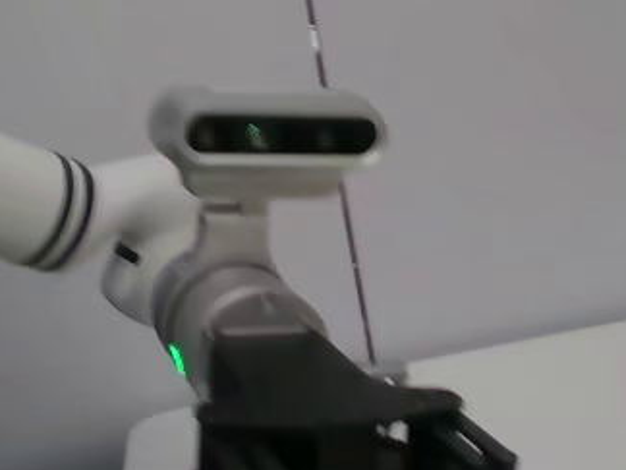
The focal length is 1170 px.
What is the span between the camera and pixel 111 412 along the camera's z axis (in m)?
0.89

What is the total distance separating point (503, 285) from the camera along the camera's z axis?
35.43 inches

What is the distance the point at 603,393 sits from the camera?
0.80 m

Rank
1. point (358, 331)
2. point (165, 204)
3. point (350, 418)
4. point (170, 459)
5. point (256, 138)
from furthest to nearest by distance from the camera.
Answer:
1. point (358, 331)
2. point (170, 459)
3. point (165, 204)
4. point (256, 138)
5. point (350, 418)

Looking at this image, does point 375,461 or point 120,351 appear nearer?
point 375,461

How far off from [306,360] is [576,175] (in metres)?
0.47

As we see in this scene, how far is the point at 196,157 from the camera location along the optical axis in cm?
47.5

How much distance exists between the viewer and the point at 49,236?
0.55m

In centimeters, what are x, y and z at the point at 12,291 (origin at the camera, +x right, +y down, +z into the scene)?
(-21.9, 4.1, 84.8)

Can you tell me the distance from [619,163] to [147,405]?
0.40m

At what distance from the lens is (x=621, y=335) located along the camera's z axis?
88.7cm

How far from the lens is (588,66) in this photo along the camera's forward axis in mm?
856

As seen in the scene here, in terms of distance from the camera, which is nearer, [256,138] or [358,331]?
[256,138]

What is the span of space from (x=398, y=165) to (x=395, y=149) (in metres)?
0.01

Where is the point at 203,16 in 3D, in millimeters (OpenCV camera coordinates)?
(-76, -152, 809)

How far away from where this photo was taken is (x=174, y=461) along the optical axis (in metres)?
0.80

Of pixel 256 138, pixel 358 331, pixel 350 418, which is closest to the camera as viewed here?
pixel 350 418

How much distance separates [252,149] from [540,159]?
43.0cm

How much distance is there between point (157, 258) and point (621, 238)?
0.45 meters

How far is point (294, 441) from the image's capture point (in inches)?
17.03

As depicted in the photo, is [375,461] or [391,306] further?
[391,306]

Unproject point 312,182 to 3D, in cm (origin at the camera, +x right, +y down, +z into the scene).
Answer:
(0.0, -2.3, 51.1)

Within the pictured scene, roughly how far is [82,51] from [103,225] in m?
0.27
